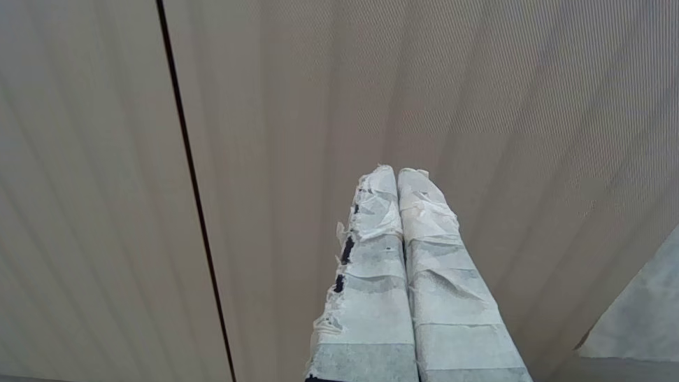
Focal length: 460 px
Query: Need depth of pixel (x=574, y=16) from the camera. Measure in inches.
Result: 10.7
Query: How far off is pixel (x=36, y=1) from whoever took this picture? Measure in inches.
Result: 11.9
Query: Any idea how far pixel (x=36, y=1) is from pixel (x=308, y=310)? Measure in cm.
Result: 35.5
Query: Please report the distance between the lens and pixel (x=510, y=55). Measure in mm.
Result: 291
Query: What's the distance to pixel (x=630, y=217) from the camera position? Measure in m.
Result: 0.369
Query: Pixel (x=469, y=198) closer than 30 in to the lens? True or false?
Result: True
